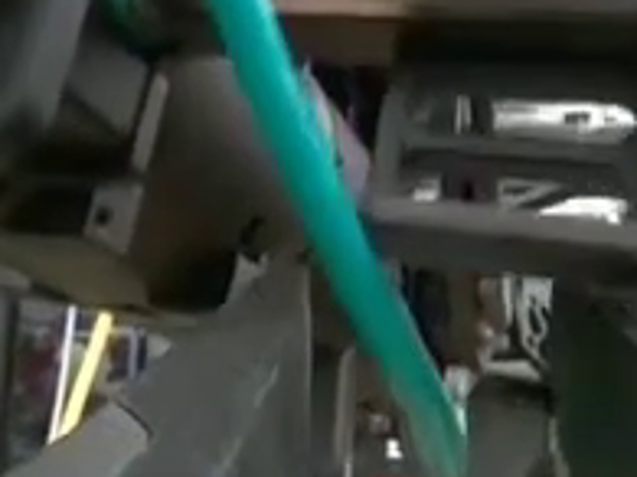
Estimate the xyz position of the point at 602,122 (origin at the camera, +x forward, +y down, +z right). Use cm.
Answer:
(10.6, -1.2, 2.9)

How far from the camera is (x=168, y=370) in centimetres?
7.6

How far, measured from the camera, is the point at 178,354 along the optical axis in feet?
0.256

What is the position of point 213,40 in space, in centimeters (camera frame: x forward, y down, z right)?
(11.7, -2.2, -1.2)

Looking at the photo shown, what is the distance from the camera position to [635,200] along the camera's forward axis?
9.7cm

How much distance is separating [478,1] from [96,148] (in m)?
0.044

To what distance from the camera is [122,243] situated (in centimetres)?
12.3

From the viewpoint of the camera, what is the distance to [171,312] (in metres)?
0.149

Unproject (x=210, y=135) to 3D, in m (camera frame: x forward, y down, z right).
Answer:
(0.128, -0.013, -0.013)

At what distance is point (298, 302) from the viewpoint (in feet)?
0.296

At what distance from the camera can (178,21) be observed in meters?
0.112

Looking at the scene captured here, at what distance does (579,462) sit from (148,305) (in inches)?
2.74

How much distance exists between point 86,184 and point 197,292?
0.031m

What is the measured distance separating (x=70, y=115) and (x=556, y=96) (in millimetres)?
48

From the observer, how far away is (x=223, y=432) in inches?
2.69

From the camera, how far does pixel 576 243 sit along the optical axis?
0.091 meters
